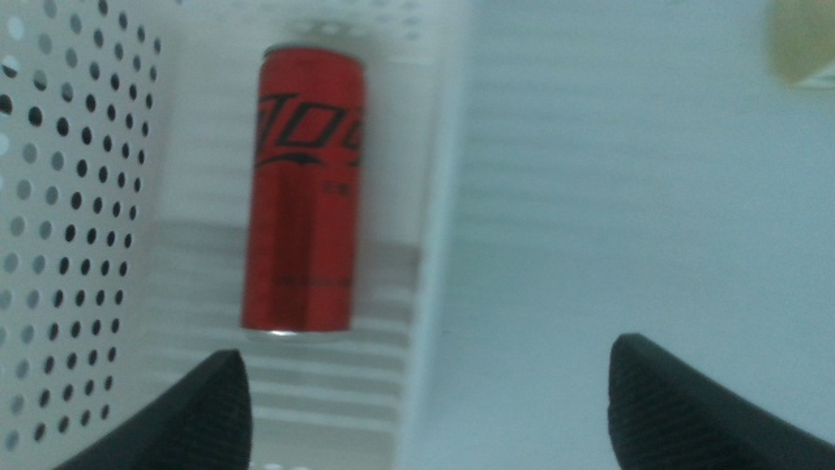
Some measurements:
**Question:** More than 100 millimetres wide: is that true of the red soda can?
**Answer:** no

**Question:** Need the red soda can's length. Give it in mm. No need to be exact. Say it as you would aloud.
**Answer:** one hundred thirty-seven millimetres

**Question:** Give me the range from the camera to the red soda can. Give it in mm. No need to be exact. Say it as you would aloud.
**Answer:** two hundred eighty-two millimetres

